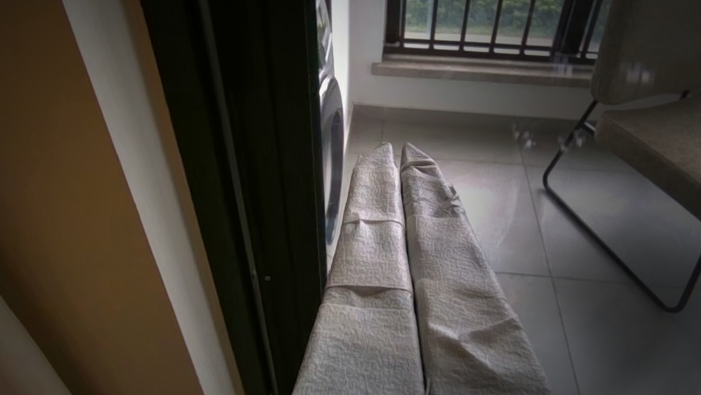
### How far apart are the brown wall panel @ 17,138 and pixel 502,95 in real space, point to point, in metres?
1.96m.

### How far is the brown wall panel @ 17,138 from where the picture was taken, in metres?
0.35m.

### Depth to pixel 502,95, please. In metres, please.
2.07m.

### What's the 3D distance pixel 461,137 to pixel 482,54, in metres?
0.35m.

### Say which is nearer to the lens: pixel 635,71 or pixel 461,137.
Pixel 635,71.

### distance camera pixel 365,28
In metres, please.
1.94m.

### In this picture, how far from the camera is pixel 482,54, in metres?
2.07m.

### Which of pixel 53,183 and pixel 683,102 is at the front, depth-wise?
Pixel 53,183.

